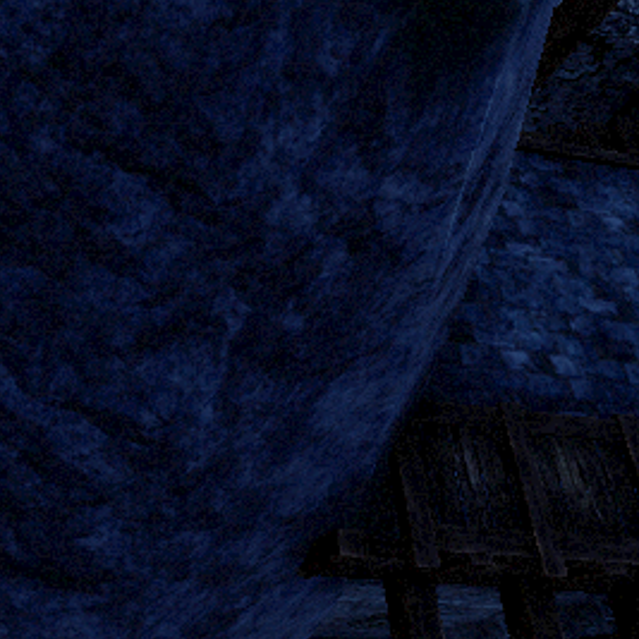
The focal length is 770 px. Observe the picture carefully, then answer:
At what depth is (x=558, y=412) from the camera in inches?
267

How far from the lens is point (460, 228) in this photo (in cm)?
427

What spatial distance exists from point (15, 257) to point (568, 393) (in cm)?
501

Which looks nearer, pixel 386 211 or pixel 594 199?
pixel 386 211

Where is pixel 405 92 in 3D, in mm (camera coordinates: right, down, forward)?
(349, -903, 3082)

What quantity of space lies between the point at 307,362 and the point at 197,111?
5.71ft

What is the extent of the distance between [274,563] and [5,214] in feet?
11.7

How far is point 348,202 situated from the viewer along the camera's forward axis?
3.37 m

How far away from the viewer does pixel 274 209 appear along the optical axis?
3.16 metres

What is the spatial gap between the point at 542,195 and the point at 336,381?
4.23 m

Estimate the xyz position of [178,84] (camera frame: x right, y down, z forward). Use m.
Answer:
(-0.50, -0.84, 2.68)

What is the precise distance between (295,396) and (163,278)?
1.27m

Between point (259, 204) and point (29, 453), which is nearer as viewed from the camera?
point (259, 204)

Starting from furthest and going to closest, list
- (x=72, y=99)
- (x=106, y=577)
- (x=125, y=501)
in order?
1. (x=106, y=577)
2. (x=125, y=501)
3. (x=72, y=99)

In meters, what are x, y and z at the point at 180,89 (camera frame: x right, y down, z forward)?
(-0.49, -0.83, 2.70)

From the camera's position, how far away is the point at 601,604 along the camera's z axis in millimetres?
8207

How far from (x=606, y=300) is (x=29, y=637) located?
541 cm

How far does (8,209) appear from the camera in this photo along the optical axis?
291cm

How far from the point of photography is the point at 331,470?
5.25 metres

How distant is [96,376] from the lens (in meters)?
3.58

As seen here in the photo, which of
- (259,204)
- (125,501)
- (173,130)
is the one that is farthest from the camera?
(125,501)

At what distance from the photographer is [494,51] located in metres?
3.24

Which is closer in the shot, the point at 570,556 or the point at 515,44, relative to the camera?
the point at 515,44
